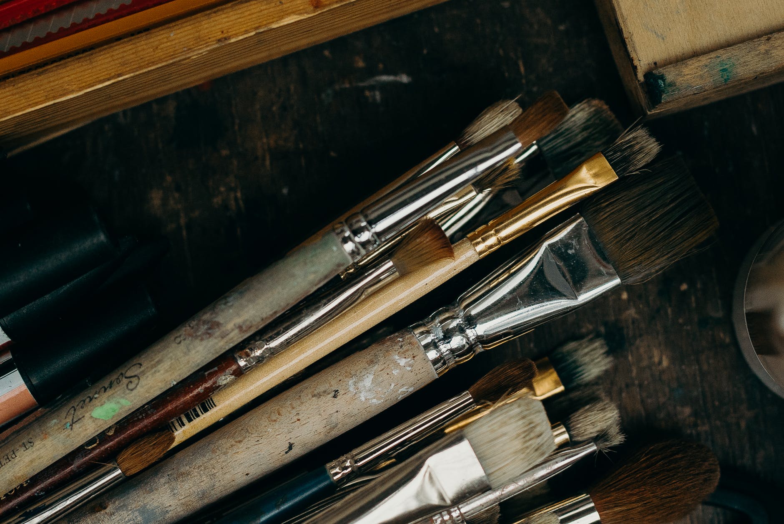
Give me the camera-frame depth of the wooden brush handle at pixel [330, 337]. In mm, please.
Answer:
Around 244mm.
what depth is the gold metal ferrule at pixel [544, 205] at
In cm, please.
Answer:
Around 25.4cm.
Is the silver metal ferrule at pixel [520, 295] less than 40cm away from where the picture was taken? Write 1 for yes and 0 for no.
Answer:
1
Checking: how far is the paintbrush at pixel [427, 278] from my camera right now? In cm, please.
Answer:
Around 24.3cm.
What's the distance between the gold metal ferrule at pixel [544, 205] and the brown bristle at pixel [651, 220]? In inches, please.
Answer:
Around 1.3in.
